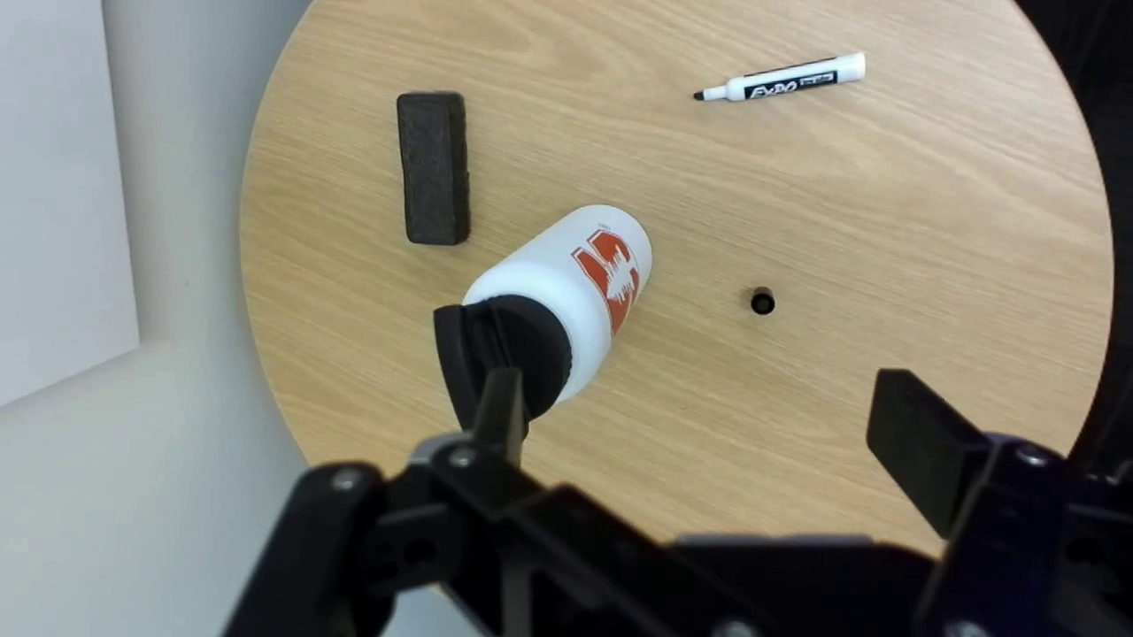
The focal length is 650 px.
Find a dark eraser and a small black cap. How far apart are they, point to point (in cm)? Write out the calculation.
Dark eraser: pixel (431, 168), depth ≈ 54.6 cm
Small black cap: pixel (762, 300), depth ≈ 51.5 cm
Gap in the image plane ≈ 29.2 cm
Depth gap = 54.6 - 51.5 = 3.1 cm
Distance = √(gap in the image plane² + depth gap²) = √(29.2² + 3.1²) = 29.4 cm
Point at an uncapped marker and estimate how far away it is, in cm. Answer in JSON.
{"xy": [782, 80], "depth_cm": 46.3}
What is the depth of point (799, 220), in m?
0.507
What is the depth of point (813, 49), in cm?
46.7
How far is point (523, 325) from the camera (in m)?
0.330
